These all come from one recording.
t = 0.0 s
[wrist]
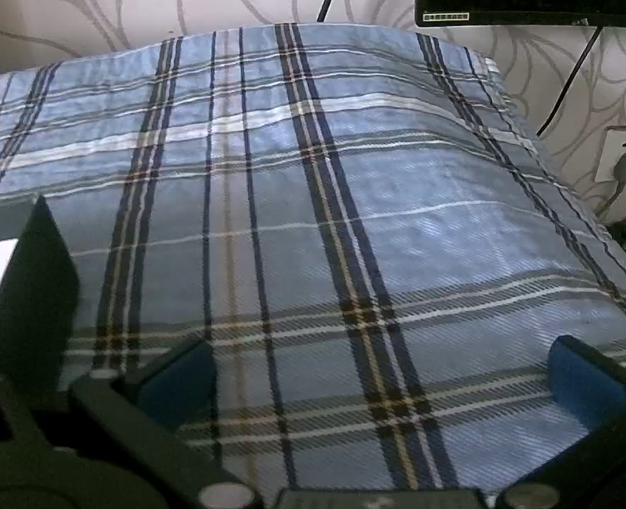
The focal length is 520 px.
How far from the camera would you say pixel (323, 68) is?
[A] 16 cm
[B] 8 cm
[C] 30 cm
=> C
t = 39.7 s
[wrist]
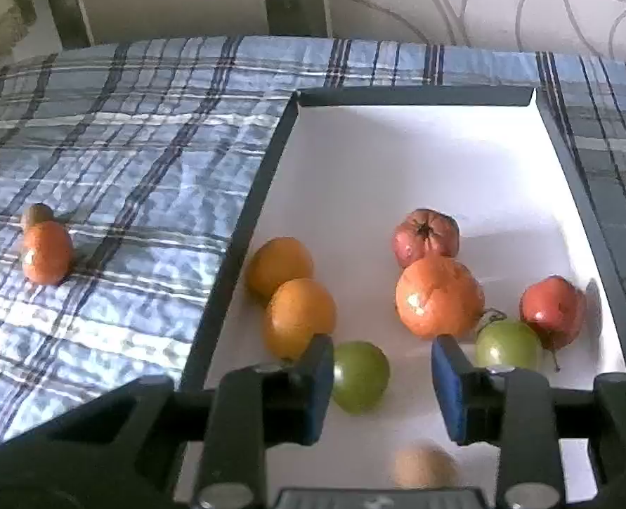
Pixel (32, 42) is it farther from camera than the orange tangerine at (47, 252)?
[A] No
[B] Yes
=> B
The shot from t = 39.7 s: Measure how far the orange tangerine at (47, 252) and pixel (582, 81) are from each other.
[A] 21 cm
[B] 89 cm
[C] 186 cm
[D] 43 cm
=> D
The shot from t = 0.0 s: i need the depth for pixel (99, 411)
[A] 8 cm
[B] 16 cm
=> A
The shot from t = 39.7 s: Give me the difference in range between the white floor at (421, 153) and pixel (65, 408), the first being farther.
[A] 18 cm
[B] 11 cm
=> B
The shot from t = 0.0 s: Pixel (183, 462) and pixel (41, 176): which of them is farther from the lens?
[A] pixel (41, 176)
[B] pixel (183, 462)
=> A
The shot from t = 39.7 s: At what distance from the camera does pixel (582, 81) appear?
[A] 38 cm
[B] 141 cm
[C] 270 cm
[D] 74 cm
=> A
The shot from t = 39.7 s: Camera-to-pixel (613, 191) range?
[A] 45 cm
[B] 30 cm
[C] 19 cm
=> B
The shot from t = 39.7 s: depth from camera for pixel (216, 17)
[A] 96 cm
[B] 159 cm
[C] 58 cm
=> C
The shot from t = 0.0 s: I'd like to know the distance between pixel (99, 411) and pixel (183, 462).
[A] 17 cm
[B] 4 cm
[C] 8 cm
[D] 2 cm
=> D
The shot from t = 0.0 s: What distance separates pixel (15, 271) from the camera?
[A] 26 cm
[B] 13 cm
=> B
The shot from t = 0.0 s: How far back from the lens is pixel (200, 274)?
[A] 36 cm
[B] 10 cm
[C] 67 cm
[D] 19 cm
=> D
